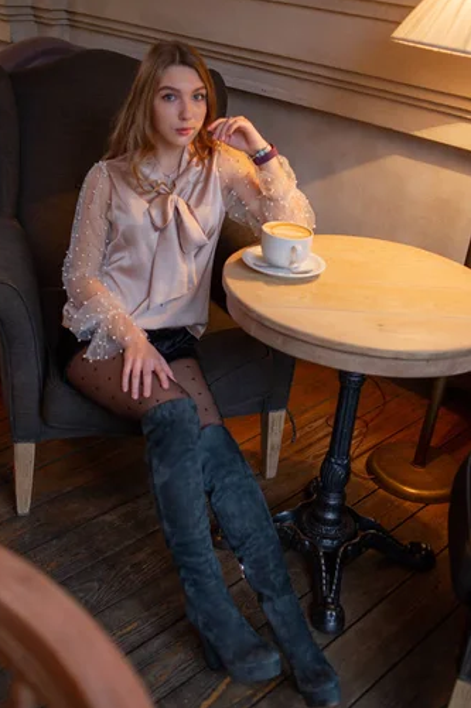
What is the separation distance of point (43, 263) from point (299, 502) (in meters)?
0.85

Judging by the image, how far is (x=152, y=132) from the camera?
1.62 m

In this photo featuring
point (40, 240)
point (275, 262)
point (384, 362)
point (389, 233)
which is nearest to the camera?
point (384, 362)

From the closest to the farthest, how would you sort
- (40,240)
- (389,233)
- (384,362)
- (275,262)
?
(384,362) → (275,262) → (40,240) → (389,233)

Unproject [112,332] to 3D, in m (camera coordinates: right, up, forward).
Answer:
(-0.24, 0.04, 1.54)

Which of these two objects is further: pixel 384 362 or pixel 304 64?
pixel 304 64

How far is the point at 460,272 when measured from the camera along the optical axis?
64.8 inches

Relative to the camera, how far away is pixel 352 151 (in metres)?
2.30

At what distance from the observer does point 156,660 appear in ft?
4.86

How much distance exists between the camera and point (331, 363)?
1.33 meters

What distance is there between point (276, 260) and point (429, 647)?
2.66 feet

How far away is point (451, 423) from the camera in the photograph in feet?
7.64

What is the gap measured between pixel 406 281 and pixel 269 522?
532mm

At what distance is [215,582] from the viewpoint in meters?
1.44

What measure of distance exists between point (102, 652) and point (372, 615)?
1.30m

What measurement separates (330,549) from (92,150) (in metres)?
1.12

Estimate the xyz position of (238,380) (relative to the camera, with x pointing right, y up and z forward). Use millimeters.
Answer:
(6, -59, 1761)

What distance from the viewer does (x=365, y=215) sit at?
2.33 metres

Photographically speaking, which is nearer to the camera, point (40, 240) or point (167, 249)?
point (167, 249)

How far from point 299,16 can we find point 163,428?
1363 millimetres

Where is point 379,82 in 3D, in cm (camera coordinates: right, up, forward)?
(38, 72, 211)

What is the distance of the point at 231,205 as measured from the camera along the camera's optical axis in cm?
181
